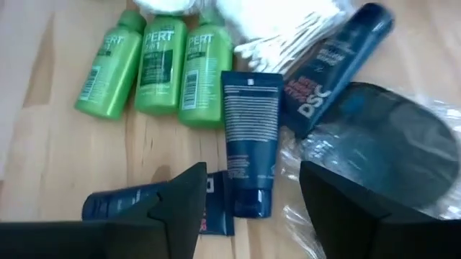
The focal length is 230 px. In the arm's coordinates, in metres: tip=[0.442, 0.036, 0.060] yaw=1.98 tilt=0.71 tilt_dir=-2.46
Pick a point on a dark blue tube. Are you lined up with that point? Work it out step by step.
Dark blue tube: at (249, 139)
Spot straight below the gripper: (267, 178)
Error right in the image ≈ -0.010 m
Error up in the image ≈ 0.025 m
Image right, in the arm's axes = (cos(yaw), sin(yaw)) = (cos(1.98), sin(1.98)) = (-0.398, 0.917)
Image up, in the arm's axes = (-sin(yaw), cos(yaw)) = (-0.917, -0.398)
Move = error right × image right + error up × image up = -0.010 × (-0.398, 0.917) + 0.025 × (-0.917, -0.398) = (-0.019, -0.019) m
New position = tip + move = (0.442, 0.036) + (-0.019, -0.019) = (0.423, 0.017) m
Length of the move = √((-0.019)² + (-0.019)²) = 0.027 m
Lined up (within 0.02 m)? 0.027 ≥ 0.02, so no
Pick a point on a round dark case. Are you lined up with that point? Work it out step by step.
Round dark case: at (392, 144)
Spot straight below the gripper: (267, 178)
Error right in the image ≈ 0.077 m
Error up in the image ≈ 0.020 m
Image right, in the arm's axes = (cos(yaw), sin(yaw)) = (cos(1.98), sin(1.98)) = (-0.398, 0.917)
Image up, in the arm's axes = (-sin(yaw), cos(yaw)) = (-0.917, -0.398)
Move = error right × image right + error up × image up = 0.077 × (-0.398, 0.917) + 0.020 × (-0.917, -0.398) = (-0.049, 0.063) m
New position = tip + move = (0.442, 0.036) + (-0.049, 0.063) = (0.393, 0.099) m
Length of the move = √((-0.049)² + 0.063²) = 0.080 m
Lined up (within 0.02 m)? 0.080 ≥ 0.02, so no
